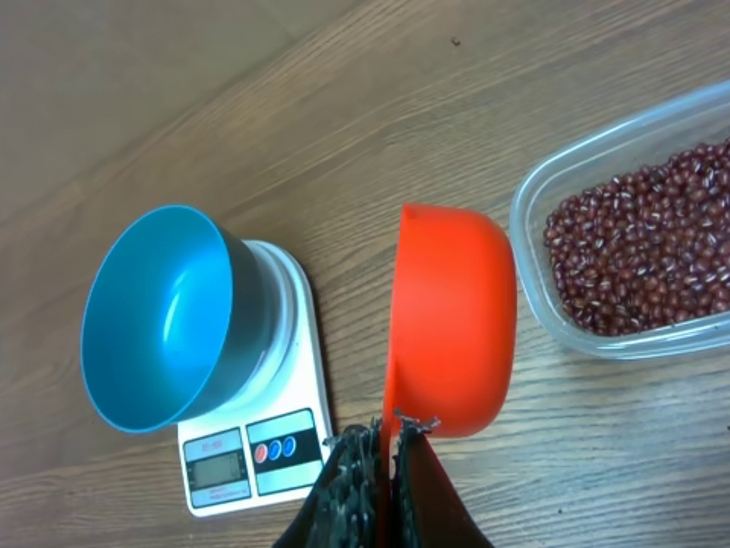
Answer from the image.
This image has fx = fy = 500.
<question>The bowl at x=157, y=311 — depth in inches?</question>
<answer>Around 17.6 in</answer>
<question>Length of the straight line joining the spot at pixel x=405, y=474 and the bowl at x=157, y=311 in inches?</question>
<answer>Around 16.4 in</answer>
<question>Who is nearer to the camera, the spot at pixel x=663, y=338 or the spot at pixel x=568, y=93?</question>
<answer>The spot at pixel x=663, y=338</answer>
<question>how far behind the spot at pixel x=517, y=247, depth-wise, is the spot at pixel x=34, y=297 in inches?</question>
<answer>Around 16.0 in</answer>
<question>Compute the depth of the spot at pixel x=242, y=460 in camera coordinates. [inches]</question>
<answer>Around 15.7 in</answer>
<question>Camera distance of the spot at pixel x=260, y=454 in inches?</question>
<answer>Around 15.4 in</answer>
